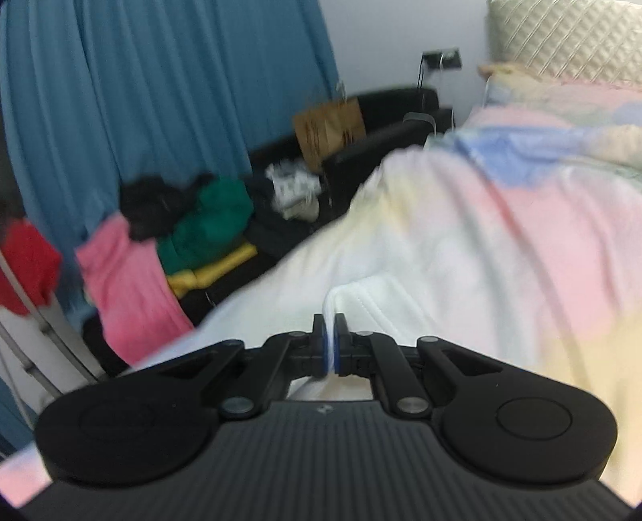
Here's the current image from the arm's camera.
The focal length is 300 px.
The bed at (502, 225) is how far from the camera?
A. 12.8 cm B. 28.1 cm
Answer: B
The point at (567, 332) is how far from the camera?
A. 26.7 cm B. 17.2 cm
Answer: B
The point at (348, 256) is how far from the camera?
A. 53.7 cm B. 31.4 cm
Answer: B
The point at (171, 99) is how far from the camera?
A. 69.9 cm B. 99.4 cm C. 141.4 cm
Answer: B
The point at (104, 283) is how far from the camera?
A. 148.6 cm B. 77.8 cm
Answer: B
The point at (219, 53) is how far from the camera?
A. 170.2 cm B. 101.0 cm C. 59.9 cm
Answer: B
